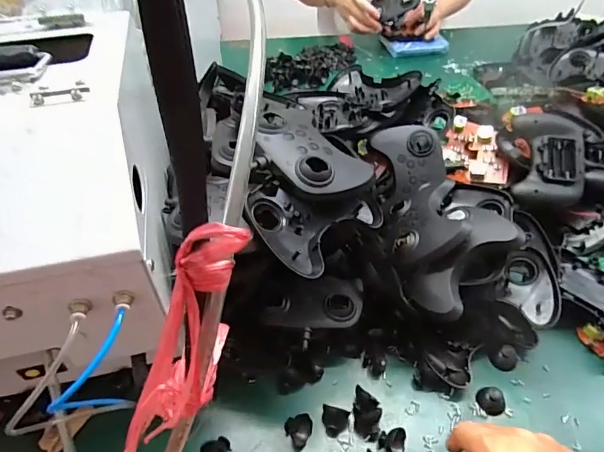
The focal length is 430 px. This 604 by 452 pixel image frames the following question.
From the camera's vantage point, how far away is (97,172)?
1.019 feet

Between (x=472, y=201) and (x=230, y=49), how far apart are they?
33.15 inches

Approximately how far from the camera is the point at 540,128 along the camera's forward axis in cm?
54.3

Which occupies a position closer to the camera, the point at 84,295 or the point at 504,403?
the point at 84,295

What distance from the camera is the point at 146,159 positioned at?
0.367m

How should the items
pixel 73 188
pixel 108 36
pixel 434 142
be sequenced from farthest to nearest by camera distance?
pixel 434 142 → pixel 108 36 → pixel 73 188

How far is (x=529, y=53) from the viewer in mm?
940

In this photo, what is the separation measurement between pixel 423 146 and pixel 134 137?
0.334 metres

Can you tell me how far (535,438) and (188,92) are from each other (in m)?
0.322

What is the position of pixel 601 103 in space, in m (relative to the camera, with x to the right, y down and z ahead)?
(0.411, -0.168, 0.594)

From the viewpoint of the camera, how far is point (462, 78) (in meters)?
0.869

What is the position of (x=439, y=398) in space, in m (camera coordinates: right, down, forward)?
(0.134, 0.169, 0.425)

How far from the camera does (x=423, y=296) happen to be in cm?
42.4

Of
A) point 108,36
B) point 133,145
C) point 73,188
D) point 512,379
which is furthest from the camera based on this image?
point 512,379

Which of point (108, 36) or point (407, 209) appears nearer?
point (108, 36)

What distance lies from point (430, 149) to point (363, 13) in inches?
23.04

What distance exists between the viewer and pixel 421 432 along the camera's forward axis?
40.2cm

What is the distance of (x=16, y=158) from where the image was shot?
28.3cm

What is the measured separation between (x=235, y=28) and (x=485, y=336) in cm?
175.7

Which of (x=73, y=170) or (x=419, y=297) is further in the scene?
(x=419, y=297)

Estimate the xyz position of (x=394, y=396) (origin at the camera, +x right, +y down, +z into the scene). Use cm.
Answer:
(9.1, 16.8, 42.6)

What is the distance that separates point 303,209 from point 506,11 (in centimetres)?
123.4

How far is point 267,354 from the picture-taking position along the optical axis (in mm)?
442
